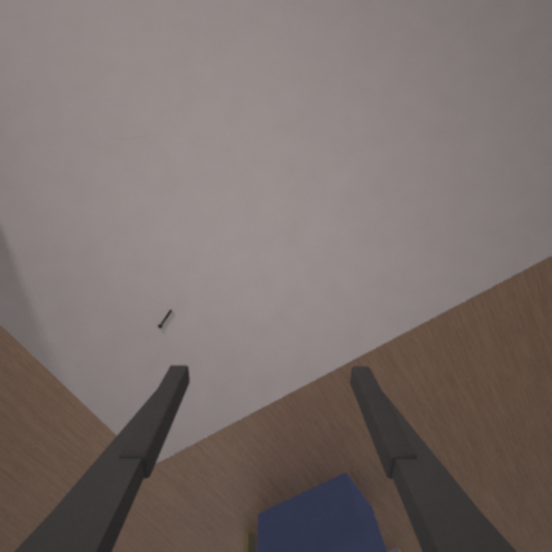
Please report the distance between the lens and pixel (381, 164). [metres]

0.269 metres.

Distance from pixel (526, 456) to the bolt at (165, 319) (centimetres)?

209.0 centimetres.

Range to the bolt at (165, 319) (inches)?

12.0 inches.

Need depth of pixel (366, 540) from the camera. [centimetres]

117.8 centimetres.

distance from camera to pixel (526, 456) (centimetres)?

148.7 centimetres.

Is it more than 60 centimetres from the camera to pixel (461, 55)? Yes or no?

No.

